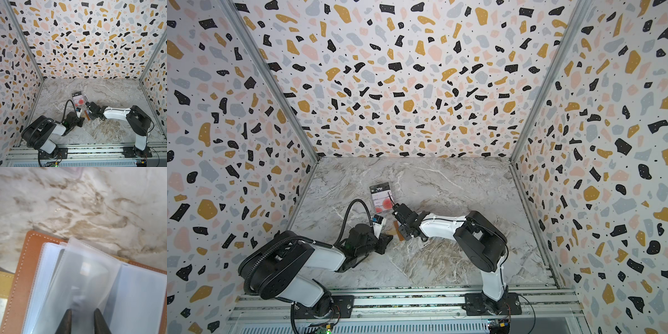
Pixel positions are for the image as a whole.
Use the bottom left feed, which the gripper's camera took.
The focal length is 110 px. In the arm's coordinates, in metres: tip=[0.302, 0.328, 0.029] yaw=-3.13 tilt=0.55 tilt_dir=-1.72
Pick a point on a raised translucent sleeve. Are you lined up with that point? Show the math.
Raised translucent sleeve: pixel (81, 278)
Where the gripper would land: (82, 313)
Error right in the picture ~ -0.001 m
Error up in the picture ~ 0.030 m
Picture right, in the arm's axes = (cos(yaw), sin(yaw)) = (cos(-3.13), sin(-3.13)) = (-1.000, -0.012)
Picture up, in the arm's axes = (-sin(yaw), cos(yaw)) = (0.012, -1.000)
Move = error right * picture right + error up * picture up = -0.001 * (-1.000, -0.012) + 0.030 * (0.012, -1.000) = (0.001, -0.030) m
Goal = tip + move = (0.302, 0.328) + (0.001, -0.030) = (0.303, 0.298) m
Length of the move = sqrt(0.001**2 + (-0.030)**2) = 0.030 m
Lined up (within 0.02 m)? 0.030 >= 0.02, so no
